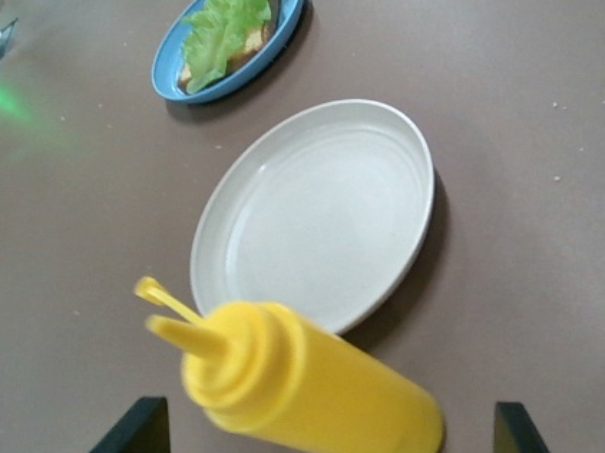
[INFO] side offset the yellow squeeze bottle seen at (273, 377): left: 1 inch
